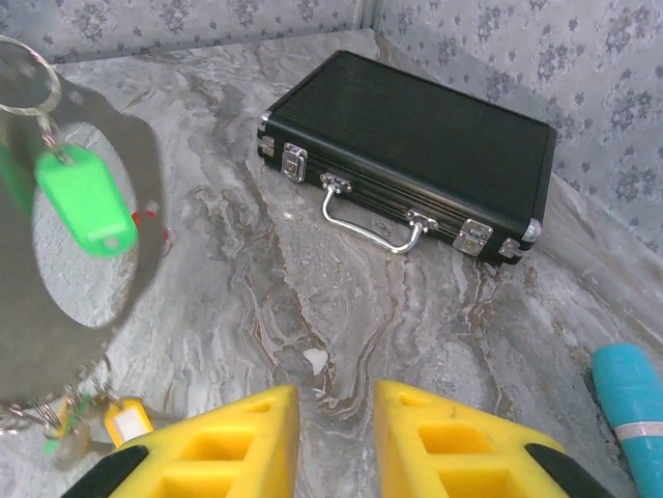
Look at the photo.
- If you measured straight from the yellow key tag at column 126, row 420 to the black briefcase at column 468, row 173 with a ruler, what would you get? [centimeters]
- Straight line: 35.4 cm.
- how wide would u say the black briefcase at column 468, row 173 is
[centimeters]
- roughly 29.0 cm
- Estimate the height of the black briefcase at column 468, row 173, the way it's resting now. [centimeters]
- Its top is 6.7 cm up.
